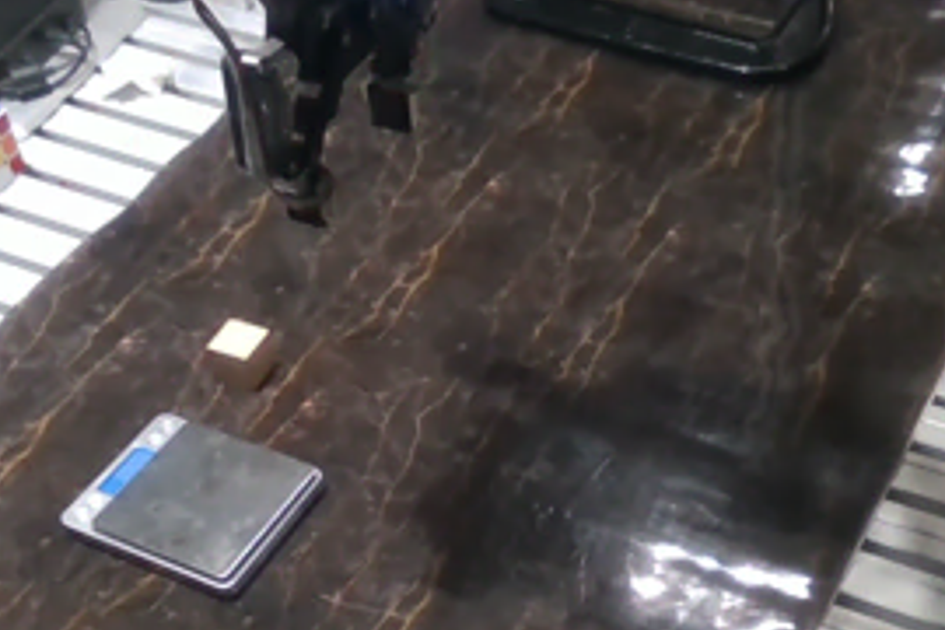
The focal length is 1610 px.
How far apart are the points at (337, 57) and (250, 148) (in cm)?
6.0
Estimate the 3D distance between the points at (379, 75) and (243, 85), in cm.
12.8
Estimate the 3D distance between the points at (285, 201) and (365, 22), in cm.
9.5
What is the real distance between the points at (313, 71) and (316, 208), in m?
0.07
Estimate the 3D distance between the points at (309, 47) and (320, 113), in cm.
3.2
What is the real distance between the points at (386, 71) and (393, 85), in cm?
0.8
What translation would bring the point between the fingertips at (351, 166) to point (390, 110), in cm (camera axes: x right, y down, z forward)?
1.8, -3.4, 1.9
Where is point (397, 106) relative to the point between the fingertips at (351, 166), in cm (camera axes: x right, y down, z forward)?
2.2, -3.5, 1.5
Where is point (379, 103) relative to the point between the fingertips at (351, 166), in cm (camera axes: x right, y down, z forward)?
1.3, -3.8, 1.9
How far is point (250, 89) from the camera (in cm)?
73.7
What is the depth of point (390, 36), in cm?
80.4
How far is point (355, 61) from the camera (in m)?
0.79
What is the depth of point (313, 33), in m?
0.75
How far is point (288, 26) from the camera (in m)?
0.74
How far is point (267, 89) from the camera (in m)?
0.73
